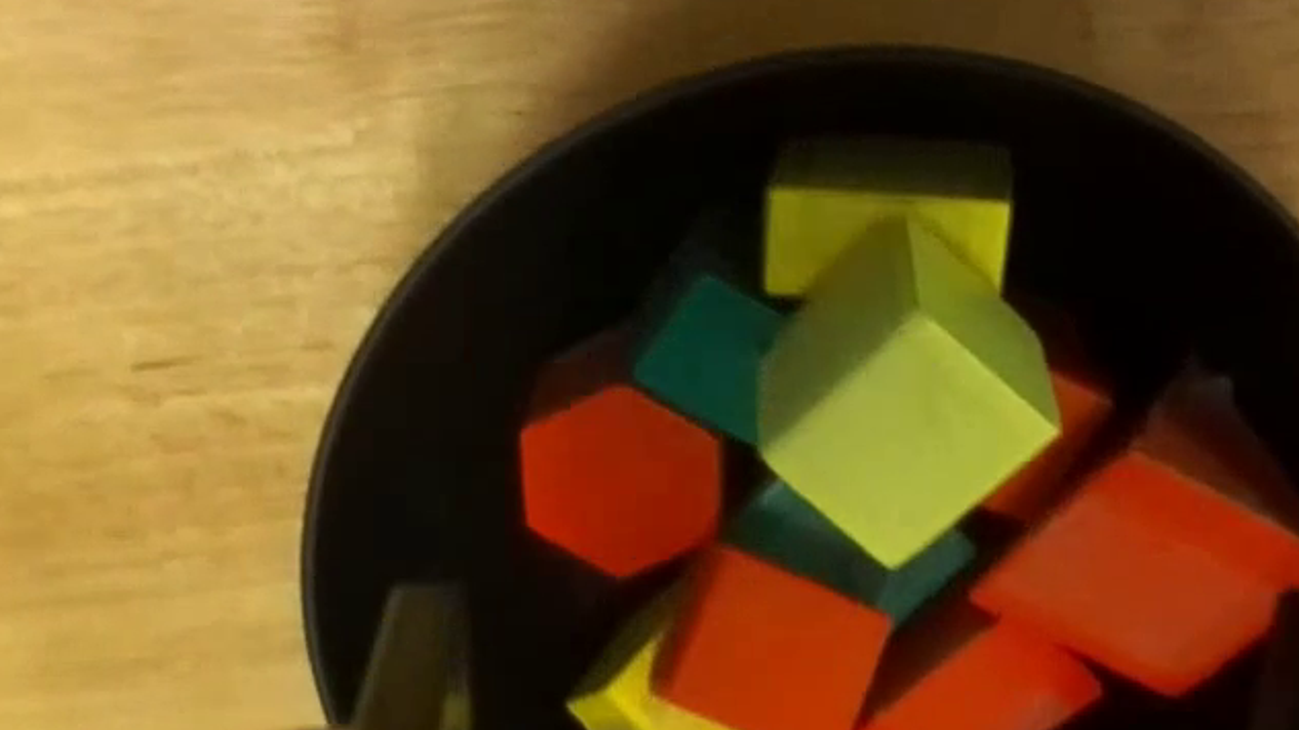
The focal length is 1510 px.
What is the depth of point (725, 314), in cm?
24.2
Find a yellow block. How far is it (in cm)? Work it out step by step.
Location: (848, 212)
Opposite edges: (761, 220), (1007, 210)
Apparent size = sqrt((1007 - 761)^2 + (220 - 210)^2) = 246 px
Actual size ≈ 3.7 cm
Distance = focal length * actual size / apparent size = 1510 * 3.7 / 246 = 22.7 cm
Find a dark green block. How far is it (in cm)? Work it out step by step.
Location: (709, 355)
Opposite edges: (683, 413), (751, 296)
Apparent size = sqrt((751 - 683)^2 + (413 - 296)^2) = 135 px
Actual size ≈ 2.3 cm
Distance = focal length * actual size / apparent size = 1510 * 2.3 / 135 = 25.7 cm
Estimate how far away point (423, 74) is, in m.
0.270
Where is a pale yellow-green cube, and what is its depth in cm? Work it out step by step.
Location: (906, 396)
Opposite edges: (797, 494), (999, 293)
Apparent size = sqrt((999 - 797)^2 + (494 - 293)^2) = 285 px
Actual size ≈ 4.3 cm
Distance = focal length * actual size / apparent size = 1510 * 4.3 / 285 = 22.8 cm
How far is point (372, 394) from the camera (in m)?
0.227
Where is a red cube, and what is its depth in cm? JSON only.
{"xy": [778, 657], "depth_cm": 25.5}
